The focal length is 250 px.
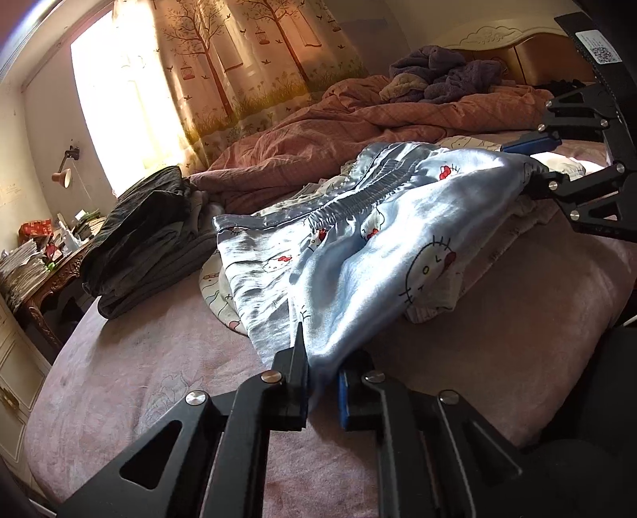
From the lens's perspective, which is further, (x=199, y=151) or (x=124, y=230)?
(x=199, y=151)

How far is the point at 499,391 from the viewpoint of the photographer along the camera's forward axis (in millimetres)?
76

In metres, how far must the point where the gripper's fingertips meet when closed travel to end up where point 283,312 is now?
0.035

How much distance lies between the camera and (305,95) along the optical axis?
3.831 ft

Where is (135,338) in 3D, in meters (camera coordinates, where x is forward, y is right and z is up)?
(0.235, -0.229, -0.091)

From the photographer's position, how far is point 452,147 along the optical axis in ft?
1.292

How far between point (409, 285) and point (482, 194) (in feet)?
0.213

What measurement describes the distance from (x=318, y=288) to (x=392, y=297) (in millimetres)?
47

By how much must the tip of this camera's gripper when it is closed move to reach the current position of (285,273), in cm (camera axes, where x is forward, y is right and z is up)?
(6.9, -2.6, 2.8)

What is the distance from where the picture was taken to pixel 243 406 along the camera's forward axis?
62 mm

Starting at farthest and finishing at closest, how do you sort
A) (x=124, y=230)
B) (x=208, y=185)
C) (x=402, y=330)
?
(x=208, y=185) > (x=124, y=230) > (x=402, y=330)

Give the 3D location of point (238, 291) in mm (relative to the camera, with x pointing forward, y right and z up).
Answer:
(186, -62, -20)

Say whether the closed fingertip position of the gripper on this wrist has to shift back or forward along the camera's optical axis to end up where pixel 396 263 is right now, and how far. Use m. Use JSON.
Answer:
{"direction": "back", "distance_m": 0.031}

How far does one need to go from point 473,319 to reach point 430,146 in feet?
0.802

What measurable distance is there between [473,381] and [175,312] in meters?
0.288

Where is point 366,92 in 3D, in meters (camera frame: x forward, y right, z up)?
(0.787, 0.197, 0.693)

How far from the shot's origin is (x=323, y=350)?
9.6cm

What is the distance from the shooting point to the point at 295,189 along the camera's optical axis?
52.4 centimetres

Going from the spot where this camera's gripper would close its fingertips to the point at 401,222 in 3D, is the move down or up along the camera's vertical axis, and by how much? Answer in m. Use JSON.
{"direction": "up", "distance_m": 0.058}

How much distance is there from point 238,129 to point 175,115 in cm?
40.2

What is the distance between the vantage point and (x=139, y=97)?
875 millimetres

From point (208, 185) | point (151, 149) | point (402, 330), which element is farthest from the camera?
point (151, 149)

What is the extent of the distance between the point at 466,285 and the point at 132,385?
0.282 metres

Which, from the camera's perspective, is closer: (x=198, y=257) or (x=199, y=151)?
(x=198, y=257)

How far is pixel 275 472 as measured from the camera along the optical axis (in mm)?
86

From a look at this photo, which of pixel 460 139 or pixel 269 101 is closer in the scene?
pixel 460 139

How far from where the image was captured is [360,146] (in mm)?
484
